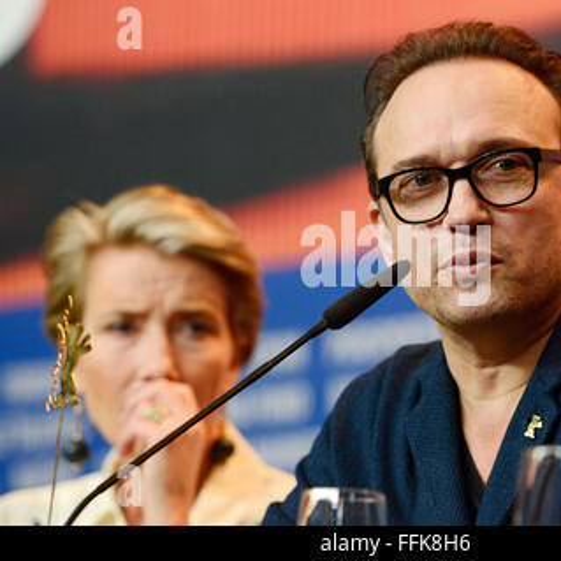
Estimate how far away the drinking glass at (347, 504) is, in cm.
219.8
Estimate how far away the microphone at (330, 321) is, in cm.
238.6
